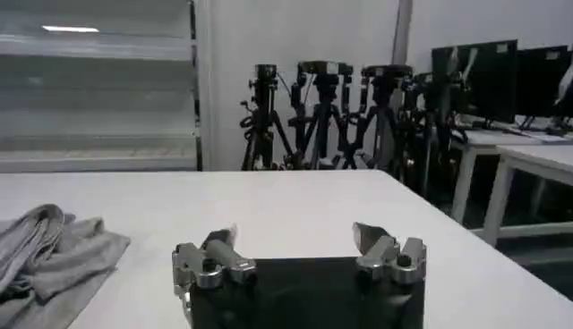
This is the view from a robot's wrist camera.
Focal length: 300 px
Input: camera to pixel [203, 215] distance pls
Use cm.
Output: 50.8 cm
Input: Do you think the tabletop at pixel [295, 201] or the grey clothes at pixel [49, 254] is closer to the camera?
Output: The grey clothes
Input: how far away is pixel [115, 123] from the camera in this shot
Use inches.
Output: 52.5 in
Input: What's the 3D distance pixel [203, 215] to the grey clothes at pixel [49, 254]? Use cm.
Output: 21.0 cm
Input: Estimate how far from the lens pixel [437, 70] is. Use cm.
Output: 175.7 cm
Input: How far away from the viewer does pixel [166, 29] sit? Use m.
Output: 1.293 m
